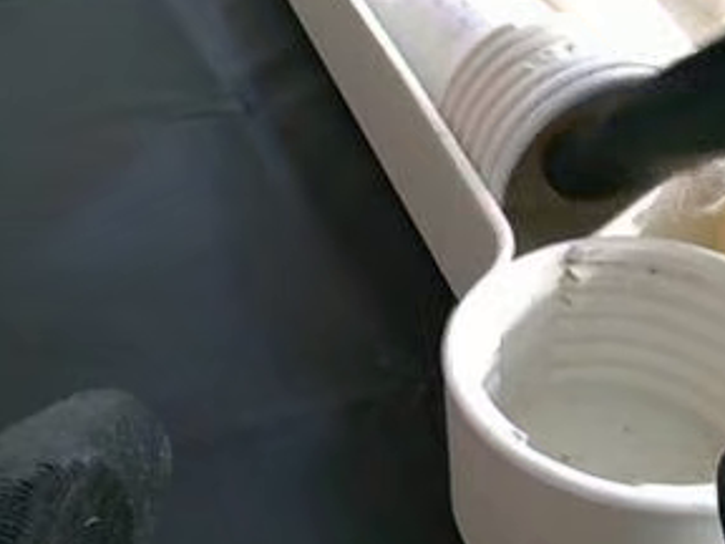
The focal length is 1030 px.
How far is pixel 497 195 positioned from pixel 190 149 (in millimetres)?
109

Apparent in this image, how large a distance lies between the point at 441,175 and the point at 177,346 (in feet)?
0.216

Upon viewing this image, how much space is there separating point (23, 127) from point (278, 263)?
0.332 ft

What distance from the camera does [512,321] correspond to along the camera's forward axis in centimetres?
16.6

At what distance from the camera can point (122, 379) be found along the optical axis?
0.680ft

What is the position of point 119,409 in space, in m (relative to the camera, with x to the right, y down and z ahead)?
(-0.022, 0.013, 0.093)

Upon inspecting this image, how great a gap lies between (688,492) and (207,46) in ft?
0.784

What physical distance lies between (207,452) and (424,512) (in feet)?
0.139

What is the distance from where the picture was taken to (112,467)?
84 mm

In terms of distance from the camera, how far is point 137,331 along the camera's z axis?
220mm

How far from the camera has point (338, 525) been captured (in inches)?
6.99

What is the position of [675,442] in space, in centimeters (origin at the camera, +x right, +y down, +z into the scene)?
(5.2, 2.8, 16.8)

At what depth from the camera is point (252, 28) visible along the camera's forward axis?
33.5cm

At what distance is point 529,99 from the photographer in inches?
7.88

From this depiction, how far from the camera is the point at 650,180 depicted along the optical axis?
7.34 inches

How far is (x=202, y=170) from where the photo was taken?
0.886ft

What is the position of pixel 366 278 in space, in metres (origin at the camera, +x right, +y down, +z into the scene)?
(0.001, 0.002, 0.231)

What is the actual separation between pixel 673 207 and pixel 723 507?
102 millimetres
